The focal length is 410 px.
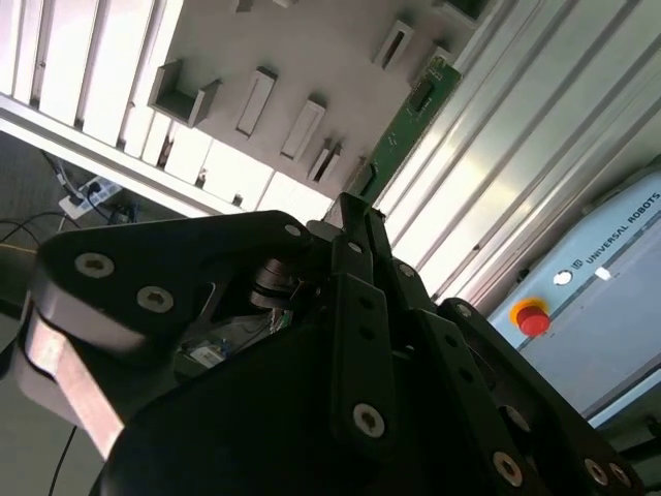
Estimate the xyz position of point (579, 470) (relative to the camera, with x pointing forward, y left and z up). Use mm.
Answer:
(81, -50, -45)

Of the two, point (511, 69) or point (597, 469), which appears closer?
point (597, 469)

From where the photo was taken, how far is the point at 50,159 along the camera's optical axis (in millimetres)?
1275

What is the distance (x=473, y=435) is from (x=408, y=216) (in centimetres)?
34.9

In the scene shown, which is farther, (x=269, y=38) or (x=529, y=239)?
(x=529, y=239)

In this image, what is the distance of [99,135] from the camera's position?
379 millimetres

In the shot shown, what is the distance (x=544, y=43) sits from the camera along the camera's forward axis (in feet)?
1.059

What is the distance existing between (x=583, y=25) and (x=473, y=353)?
32.5 cm

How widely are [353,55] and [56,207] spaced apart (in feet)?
4.590

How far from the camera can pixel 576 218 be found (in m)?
0.400

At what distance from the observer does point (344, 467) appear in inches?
2.46

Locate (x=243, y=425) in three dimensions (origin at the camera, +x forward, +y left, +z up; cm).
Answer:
(6.3, 1.3, -2.8)

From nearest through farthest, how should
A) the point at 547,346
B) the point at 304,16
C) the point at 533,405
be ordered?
the point at 533,405 < the point at 304,16 < the point at 547,346

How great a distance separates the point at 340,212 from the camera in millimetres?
155

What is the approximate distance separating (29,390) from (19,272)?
5.857 feet

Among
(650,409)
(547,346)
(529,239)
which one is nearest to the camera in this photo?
(529,239)

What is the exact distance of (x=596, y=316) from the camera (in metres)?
0.423

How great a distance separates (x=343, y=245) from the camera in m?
0.125

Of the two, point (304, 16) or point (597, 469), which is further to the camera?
point (304, 16)

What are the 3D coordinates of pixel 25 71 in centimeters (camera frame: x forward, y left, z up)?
(35.3, 26.5, 15.1)

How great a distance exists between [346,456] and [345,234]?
81 mm

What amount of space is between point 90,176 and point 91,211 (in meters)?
0.116

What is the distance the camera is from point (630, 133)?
0.357 m
